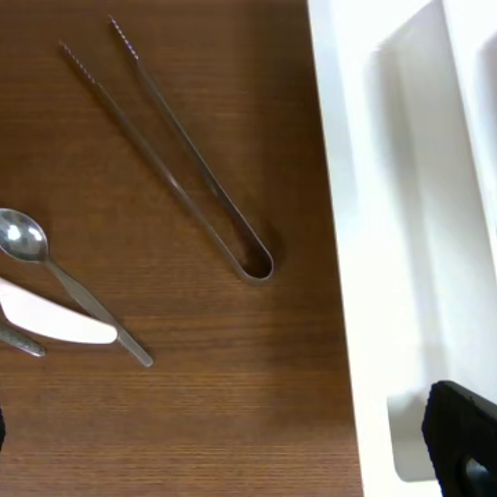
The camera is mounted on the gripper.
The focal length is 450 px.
Prompt: The gripper tips — how far from the shiny metal utensil @ [257, 274] (mm)?
Response: ~207 mm

Prompt: sideways move needed to align with the silver spoon @ [17, 234] (mm)?
Response: 125 mm to the left

Prompt: Quick check: fingertips to the silver spoon @ [17, 234], along the approach axis, how far (mm)?
Response: ~187 mm

